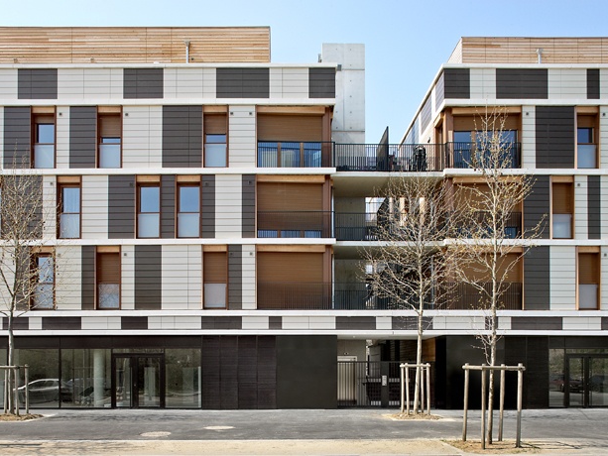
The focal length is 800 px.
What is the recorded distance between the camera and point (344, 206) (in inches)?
1394

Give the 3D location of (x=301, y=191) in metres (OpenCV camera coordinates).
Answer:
(-0.11, -1.39, 30.58)

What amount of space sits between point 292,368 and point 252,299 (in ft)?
9.47

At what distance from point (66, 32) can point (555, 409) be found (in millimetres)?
23764

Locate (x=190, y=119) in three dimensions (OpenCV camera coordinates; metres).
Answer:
(-4.26, -4.09, 30.02)

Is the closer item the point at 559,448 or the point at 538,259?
the point at 559,448

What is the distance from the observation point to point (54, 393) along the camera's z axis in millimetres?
29159

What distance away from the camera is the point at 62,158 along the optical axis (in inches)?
1179

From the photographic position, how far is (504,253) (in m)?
23.5

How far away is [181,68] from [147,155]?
3.50m

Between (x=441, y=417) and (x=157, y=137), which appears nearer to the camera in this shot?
(x=441, y=417)

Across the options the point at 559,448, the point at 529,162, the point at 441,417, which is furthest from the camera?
the point at 529,162

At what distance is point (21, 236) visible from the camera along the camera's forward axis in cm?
2724

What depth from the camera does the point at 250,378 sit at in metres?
29.0

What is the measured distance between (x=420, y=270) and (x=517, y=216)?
596cm

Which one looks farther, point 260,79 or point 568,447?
point 260,79

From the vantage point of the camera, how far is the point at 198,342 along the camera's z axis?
29160mm

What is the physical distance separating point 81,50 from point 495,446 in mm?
22660

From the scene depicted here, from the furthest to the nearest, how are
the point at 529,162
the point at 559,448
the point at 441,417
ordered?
the point at 529,162
the point at 441,417
the point at 559,448

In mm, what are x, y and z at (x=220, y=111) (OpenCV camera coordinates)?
(-3148, -4403, 30115)

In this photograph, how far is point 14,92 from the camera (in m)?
30.0

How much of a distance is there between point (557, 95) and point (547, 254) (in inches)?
236

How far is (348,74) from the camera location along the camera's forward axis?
38569 mm
